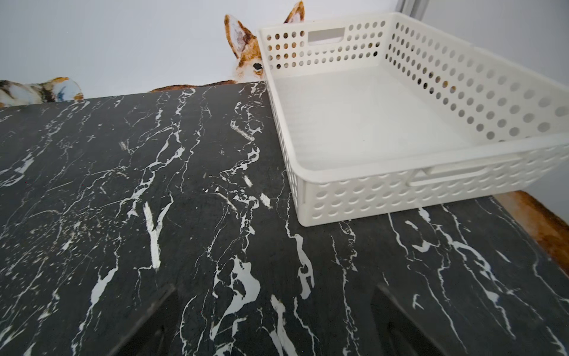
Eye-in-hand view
Prompt: Range to the point at x=399, y=342? (Unit: cm) Write numbers in words.
Response: eight centimetres

Prompt: which is nearer, the point at x=371, y=284 or the point at x=85, y=245
Response: the point at x=371, y=284

Prompt: Estimate the camera's range to the point at x=393, y=210. (Unit: cm) Write numbers in words.
Response: nineteen centimetres

Prompt: What's the depth to the point at x=455, y=330? (Unit: cm) Write numbers in words.
Response: fourteen centimetres

Prompt: Check which of the point at x=68, y=155 and the point at x=116, y=230 is farther from the camera.
Response: the point at x=68, y=155

